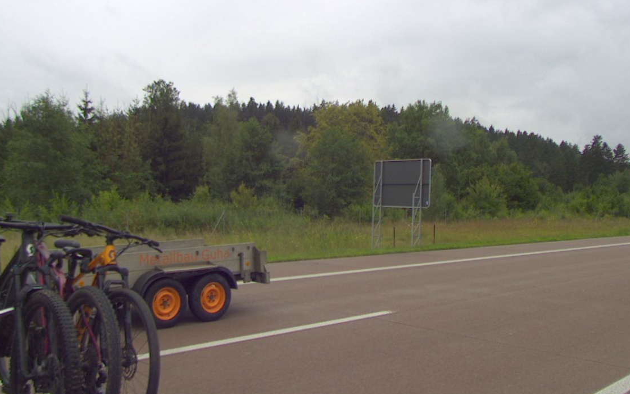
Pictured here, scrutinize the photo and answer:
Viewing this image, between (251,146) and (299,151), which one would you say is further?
(299,151)

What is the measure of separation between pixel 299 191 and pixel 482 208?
18.4m

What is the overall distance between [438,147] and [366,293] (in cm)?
5514

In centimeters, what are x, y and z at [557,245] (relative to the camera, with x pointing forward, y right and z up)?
(2294, 954, -186)

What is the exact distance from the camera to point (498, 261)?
16.2m

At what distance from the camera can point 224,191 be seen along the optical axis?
4352 cm

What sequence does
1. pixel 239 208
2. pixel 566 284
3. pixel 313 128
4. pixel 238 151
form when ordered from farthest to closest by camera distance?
pixel 313 128, pixel 238 151, pixel 239 208, pixel 566 284

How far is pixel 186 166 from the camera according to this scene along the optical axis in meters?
60.5

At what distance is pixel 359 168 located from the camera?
48.5 meters

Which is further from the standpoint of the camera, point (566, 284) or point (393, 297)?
point (566, 284)

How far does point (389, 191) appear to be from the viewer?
25629mm

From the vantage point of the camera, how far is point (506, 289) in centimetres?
1052

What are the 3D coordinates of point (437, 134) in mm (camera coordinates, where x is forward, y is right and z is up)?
(63778, 13572, 6668)

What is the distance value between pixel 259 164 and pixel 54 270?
164ft

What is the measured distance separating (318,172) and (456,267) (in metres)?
34.0

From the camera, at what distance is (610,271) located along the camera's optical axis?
13.8m

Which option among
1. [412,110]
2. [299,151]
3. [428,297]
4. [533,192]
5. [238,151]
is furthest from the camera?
[533,192]

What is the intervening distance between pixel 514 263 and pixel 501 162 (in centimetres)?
6748

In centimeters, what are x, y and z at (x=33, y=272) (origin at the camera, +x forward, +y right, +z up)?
(225, -117, -30)

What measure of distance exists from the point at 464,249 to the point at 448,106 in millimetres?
48525

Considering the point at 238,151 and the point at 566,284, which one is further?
the point at 238,151

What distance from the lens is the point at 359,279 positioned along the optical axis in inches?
466

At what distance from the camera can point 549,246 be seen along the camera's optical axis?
880 inches
